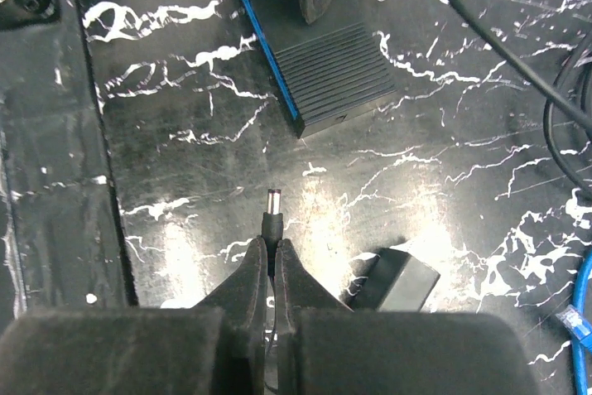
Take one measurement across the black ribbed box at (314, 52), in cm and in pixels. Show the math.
Actual size: about 6.4 cm
Endpoints: (278, 67), (369, 30)
Size in pixels = sqrt((369 - 278)^2 + (67 - 30)^2) = 98 px
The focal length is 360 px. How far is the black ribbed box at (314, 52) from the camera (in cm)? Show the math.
Depth = focal length * actual size / size in pixels = 360 * 6.4 / 98 = 23.5 cm
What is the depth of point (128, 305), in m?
0.233
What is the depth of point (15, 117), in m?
0.236
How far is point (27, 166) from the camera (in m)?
0.235
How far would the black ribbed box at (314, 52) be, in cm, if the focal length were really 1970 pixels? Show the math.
Depth = focal length * actual size / size in pixels = 1970 * 6.4 / 98 = 128.7 cm
